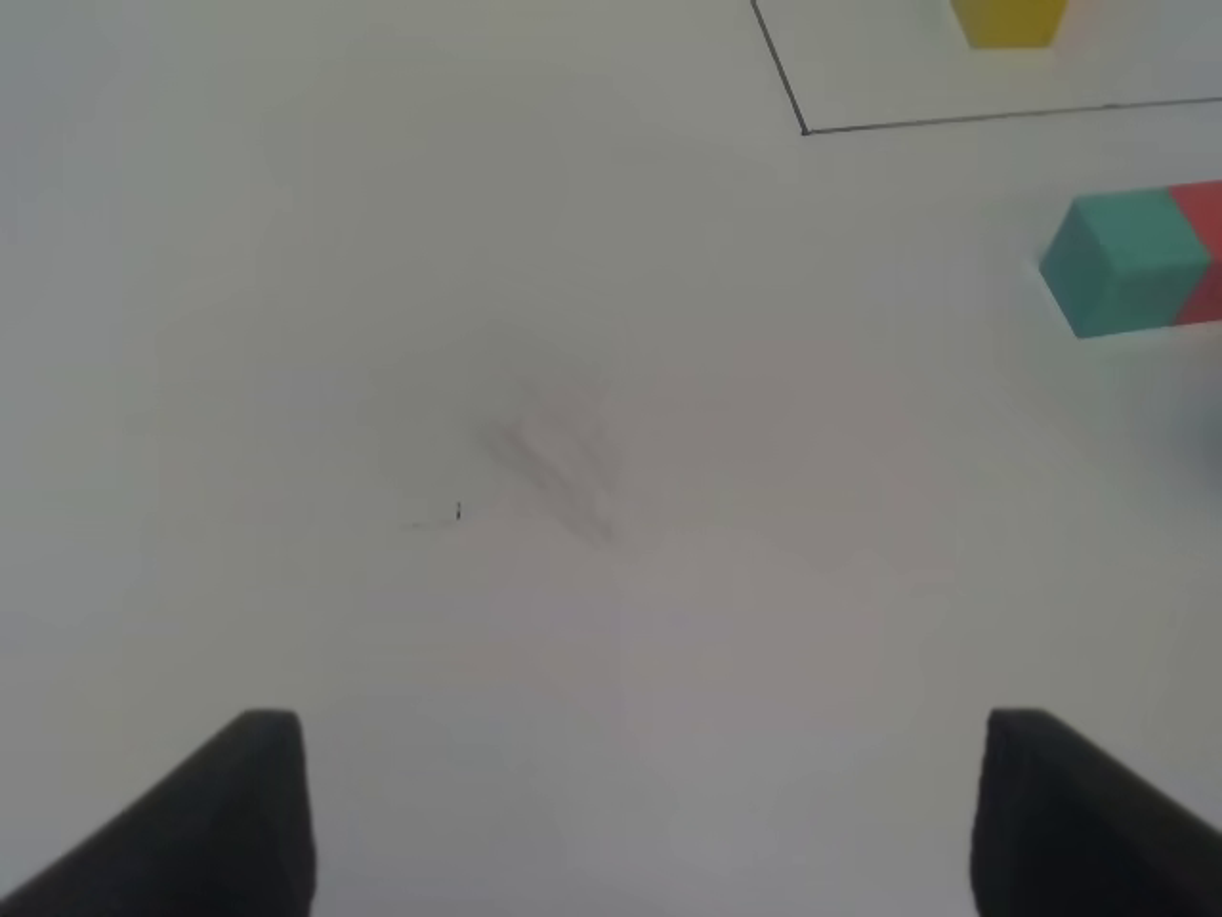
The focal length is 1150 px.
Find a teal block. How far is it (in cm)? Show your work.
Position in the image: (1127, 258)
Edges: (1117, 196), (1133, 329)
Size in the image = sqrt((1133 - 1117)^2 + (329 - 196)^2) = 134 px
True size: about 5.3 cm
Distance from the camera = focal length * true size / size in the image = 1150 * 5.3 / 134 = 45.5 cm
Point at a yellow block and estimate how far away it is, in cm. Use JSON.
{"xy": [1033, 29], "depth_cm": 57.3}
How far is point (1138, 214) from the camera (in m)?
0.46
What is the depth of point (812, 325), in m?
0.47
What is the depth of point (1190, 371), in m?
0.47
